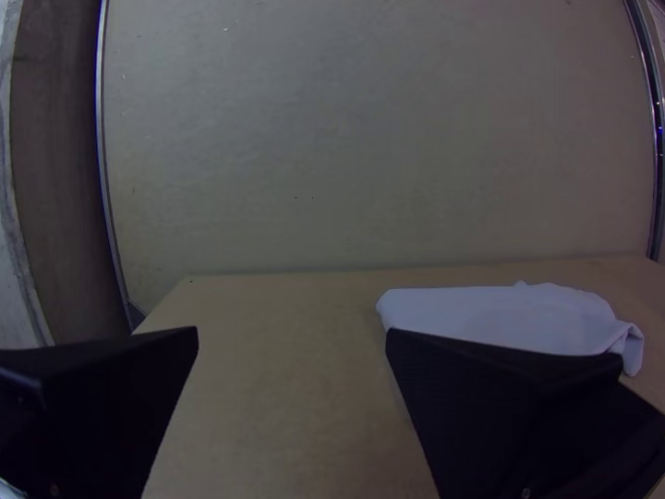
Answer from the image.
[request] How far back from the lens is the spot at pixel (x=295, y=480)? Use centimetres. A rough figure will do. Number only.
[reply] 17
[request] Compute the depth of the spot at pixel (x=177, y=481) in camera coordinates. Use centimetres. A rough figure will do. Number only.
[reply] 16
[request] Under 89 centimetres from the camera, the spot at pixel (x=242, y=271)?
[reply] Yes
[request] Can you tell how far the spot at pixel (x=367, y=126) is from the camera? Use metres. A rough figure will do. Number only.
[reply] 0.53
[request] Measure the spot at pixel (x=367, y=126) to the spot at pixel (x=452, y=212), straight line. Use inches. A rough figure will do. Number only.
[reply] 9
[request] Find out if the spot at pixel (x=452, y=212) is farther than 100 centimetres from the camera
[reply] No
